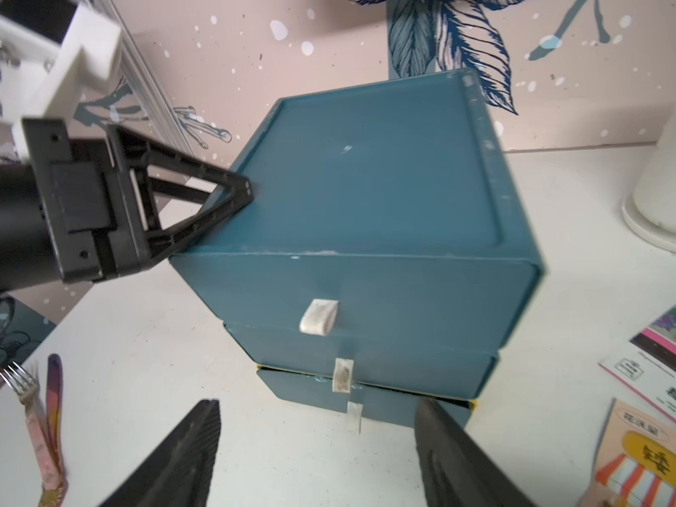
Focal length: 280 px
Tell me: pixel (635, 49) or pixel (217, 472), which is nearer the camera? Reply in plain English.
Closer: pixel (217, 472)
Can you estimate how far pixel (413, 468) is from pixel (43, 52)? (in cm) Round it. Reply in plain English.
Roughly 37 cm in a straight line.
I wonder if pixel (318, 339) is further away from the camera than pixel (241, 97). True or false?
False
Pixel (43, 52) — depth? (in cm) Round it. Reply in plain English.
Estimated at 13 cm.
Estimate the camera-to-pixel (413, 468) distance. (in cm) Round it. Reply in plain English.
Around 26 cm.
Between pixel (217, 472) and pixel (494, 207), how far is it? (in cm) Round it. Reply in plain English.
About 33 cm, straight-line.
